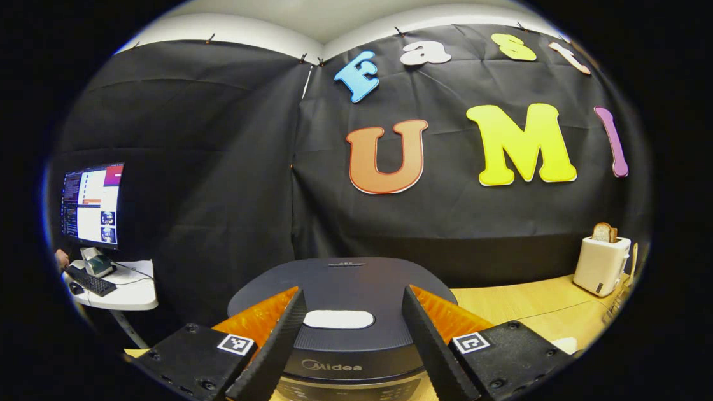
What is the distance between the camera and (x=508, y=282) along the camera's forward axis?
1.420 ft

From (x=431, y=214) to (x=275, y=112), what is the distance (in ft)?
2.77

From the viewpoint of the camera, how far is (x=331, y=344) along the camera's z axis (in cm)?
9.9

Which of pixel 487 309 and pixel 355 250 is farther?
pixel 355 250

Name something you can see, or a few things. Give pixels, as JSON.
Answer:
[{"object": "white lid button", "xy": [338, 320]}, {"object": "monitor", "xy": [90, 204]}, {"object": "toaster", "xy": [601, 264]}, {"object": "small desk", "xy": [118, 289]}]

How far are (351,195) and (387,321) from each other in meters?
0.59

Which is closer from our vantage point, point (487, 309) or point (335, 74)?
point (487, 309)

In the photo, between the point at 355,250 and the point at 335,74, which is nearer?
the point at 355,250

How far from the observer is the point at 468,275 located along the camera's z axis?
19.61 inches

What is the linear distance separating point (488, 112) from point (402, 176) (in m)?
0.38

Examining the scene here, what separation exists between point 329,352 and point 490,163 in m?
0.60

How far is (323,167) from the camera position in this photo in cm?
76.9

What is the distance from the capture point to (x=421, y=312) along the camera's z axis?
9.9 cm

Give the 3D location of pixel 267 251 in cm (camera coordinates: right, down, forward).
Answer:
(-36.4, 23.0, 73.9)

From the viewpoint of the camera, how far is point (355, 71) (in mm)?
775

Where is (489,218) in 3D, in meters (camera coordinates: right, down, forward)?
(0.370, 0.051, 0.472)

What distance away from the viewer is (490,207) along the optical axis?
1.556 feet

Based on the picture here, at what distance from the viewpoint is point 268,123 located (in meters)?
0.81
